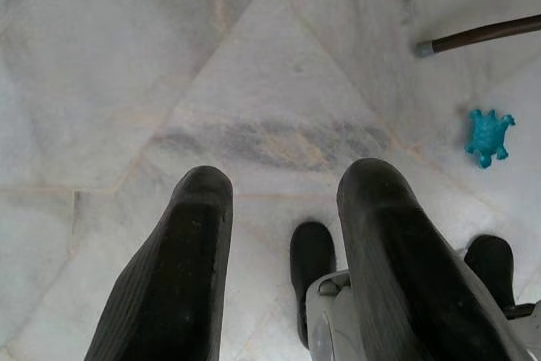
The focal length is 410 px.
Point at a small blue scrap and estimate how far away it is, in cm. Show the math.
Location: (488, 136)
Opposite edges: (486, 167), (493, 110)
Size in pixels = √((493 − 486)² + (167 − 110)²) = 57 px
Actual size ≈ 8.8 cm
Distance = focal length × actual size ÷ size in pixels = 410 × 8.8 ÷ 57 = 63.3 cm
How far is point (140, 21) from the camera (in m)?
0.657
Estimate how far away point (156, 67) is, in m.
0.652
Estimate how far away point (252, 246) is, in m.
0.630
